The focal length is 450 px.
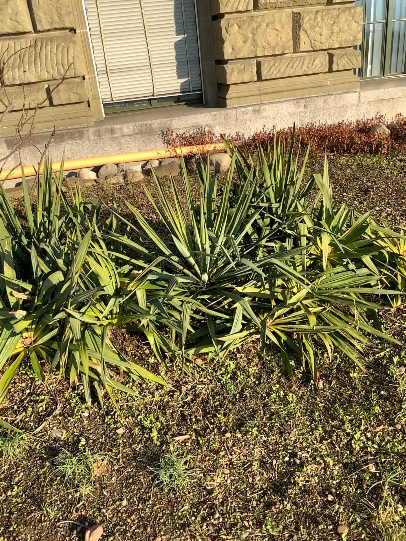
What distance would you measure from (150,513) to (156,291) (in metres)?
0.97

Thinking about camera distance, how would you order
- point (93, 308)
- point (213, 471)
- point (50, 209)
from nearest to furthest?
point (213, 471), point (93, 308), point (50, 209)

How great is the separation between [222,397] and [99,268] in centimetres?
79

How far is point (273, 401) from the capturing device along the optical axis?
76.1 inches

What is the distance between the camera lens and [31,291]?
2.07m

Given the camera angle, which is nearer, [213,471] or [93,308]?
[213,471]

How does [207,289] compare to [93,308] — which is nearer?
[93,308]

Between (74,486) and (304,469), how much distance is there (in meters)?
0.82

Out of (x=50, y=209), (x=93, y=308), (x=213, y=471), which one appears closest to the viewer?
(x=213, y=471)

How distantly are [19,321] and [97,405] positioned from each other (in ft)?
1.70

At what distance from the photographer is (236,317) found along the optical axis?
6.90 feet

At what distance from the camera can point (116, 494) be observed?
1552mm

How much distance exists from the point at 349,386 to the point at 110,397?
105cm

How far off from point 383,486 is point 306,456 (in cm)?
27

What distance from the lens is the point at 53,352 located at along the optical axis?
2.05 meters

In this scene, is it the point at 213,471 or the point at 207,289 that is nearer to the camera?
the point at 213,471

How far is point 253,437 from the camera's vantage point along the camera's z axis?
69.4 inches

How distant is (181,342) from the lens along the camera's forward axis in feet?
7.19

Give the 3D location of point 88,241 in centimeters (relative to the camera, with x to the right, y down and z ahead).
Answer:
(-52, -11, 207)

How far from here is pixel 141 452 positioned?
1.71 m

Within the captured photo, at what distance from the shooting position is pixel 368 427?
1788 millimetres

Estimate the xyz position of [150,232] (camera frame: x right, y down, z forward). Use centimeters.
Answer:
(-24, -15, 207)

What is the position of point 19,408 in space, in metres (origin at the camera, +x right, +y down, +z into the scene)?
(-0.77, 0.60, 1.89)
